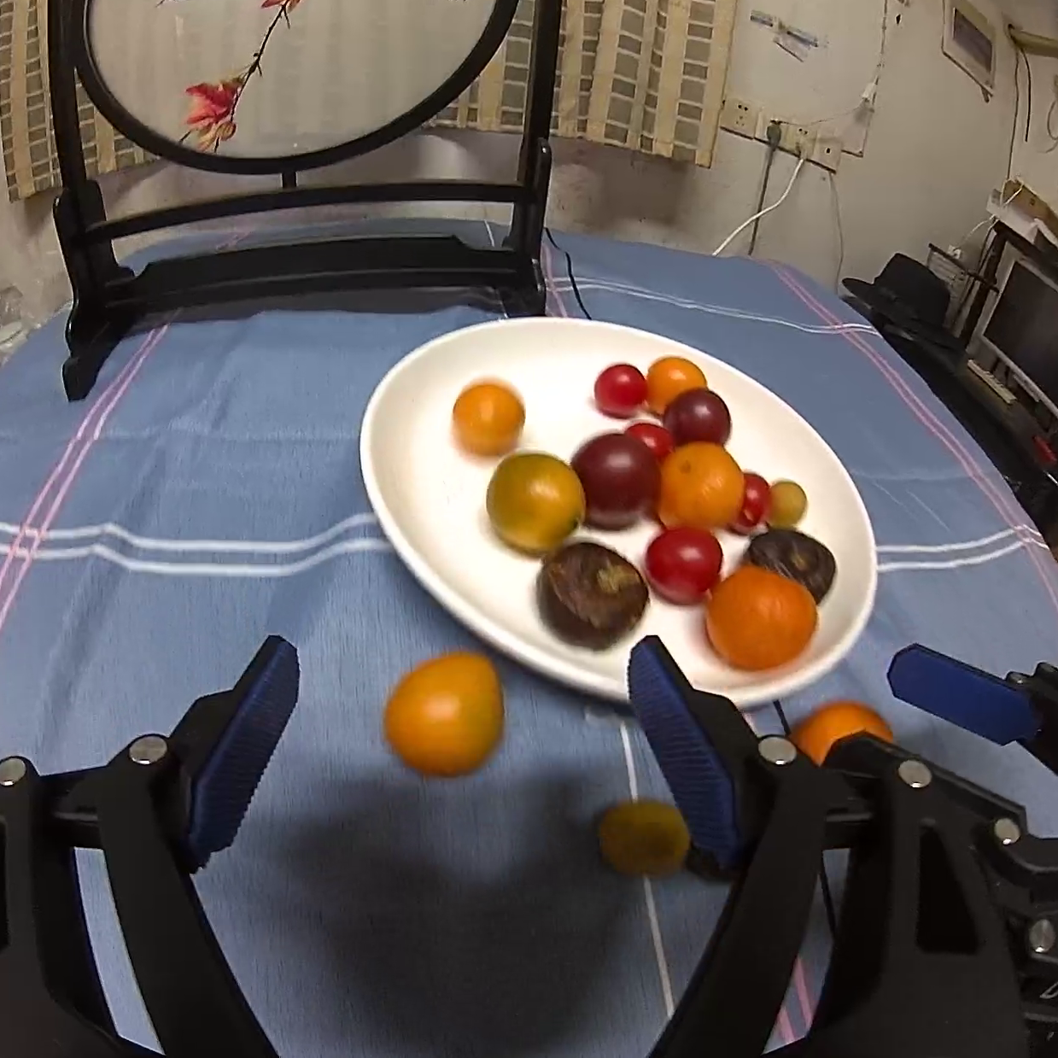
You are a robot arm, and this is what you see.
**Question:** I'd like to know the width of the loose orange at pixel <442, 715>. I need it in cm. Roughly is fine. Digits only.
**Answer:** 4

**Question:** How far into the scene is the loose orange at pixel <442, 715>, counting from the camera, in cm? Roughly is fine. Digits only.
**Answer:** 14

